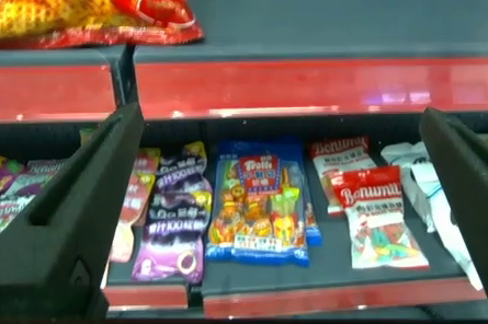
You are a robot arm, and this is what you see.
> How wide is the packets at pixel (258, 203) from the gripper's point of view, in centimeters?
Looks like 13.4 cm.
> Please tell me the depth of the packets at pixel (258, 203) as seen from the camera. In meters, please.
The depth is 0.526 m.
